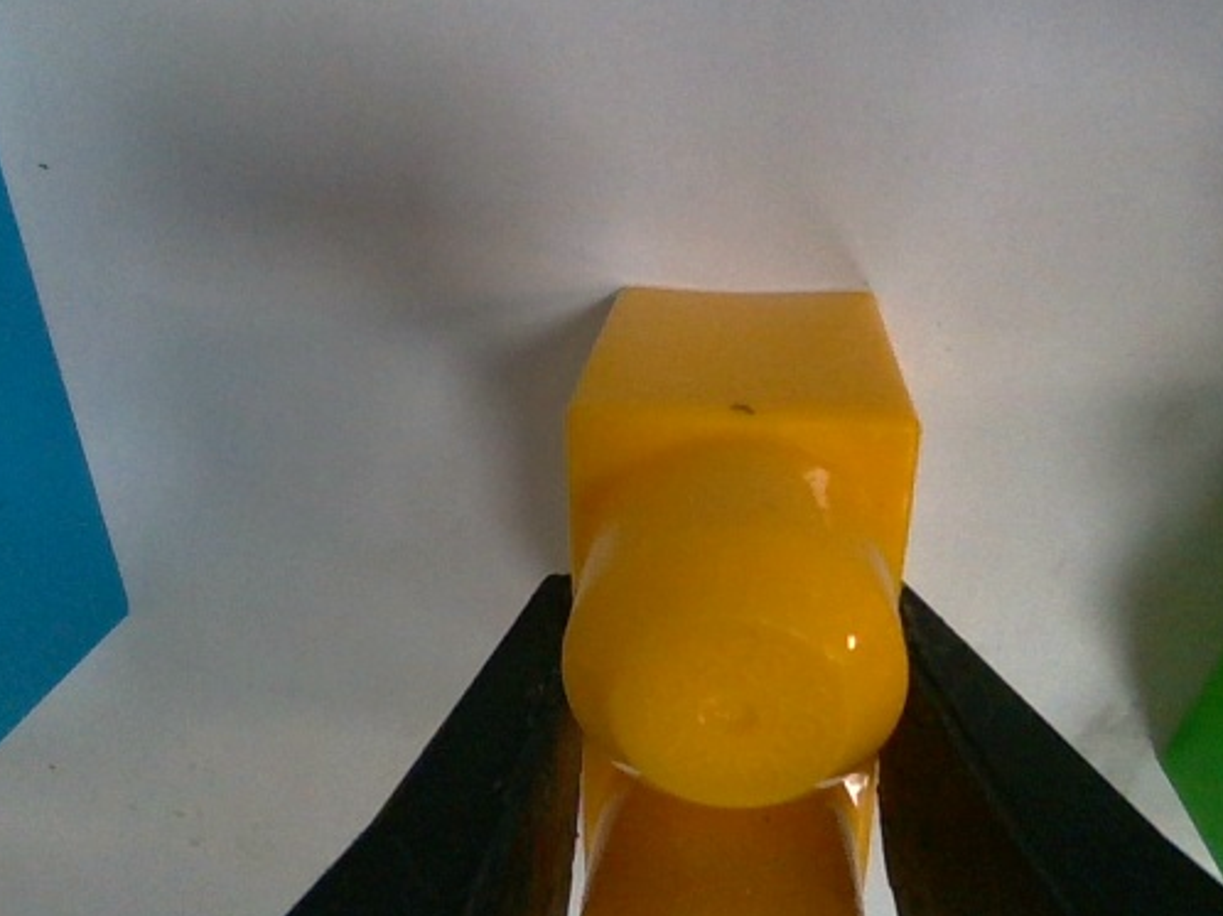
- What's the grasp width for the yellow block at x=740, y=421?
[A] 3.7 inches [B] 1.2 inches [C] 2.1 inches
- [B] 1.2 inches
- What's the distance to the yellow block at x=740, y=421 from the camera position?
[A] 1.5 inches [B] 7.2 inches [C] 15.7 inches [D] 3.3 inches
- [D] 3.3 inches
